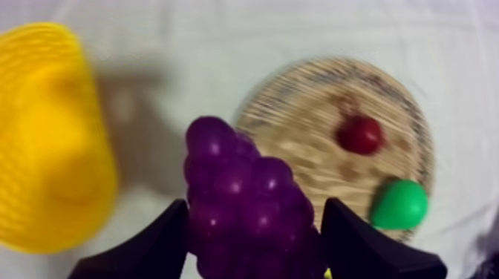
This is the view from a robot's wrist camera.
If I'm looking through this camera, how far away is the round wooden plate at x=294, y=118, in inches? Depth: 14.2 inches.
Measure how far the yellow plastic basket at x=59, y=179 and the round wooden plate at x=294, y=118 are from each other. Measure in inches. About 13.0 inches.
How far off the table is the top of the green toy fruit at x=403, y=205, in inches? Its top is 2.6 inches up.
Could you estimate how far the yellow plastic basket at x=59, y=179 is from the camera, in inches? It's 12.9 inches away.
